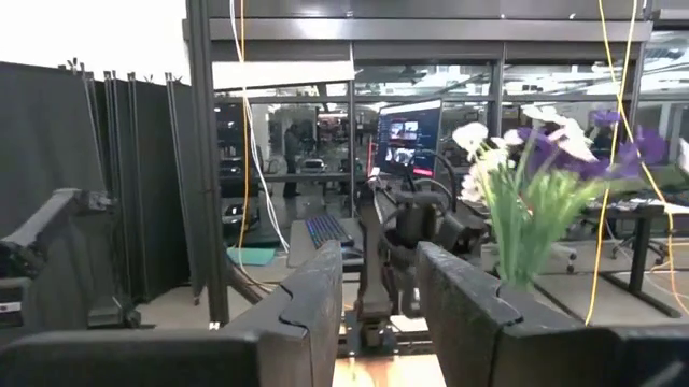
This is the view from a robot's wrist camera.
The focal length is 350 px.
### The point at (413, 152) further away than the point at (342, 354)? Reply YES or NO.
YES

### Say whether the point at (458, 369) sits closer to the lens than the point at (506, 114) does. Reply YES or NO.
YES

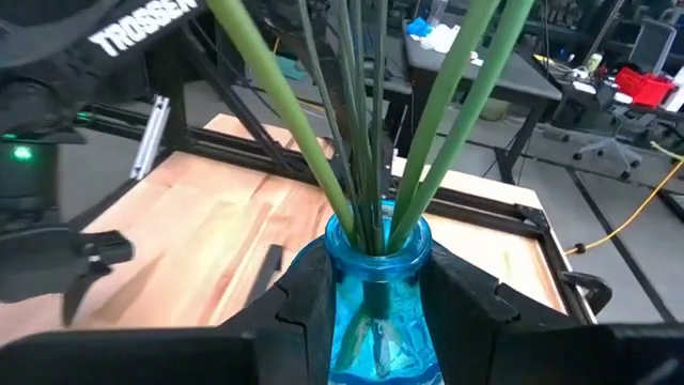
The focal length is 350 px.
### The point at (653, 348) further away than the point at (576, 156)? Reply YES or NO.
NO

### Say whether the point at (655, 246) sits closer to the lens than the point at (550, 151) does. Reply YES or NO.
YES

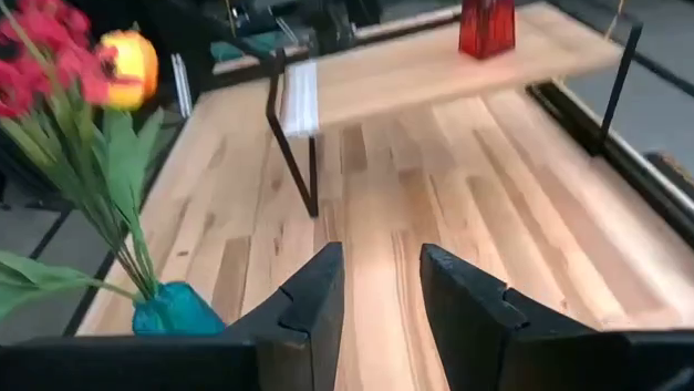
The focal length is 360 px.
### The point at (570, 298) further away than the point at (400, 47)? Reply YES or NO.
NO

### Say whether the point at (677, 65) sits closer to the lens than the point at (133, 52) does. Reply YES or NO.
NO

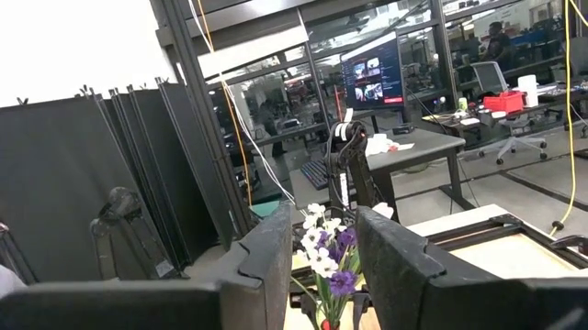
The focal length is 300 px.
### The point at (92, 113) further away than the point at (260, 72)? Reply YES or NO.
NO

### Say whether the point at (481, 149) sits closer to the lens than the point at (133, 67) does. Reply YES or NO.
NO

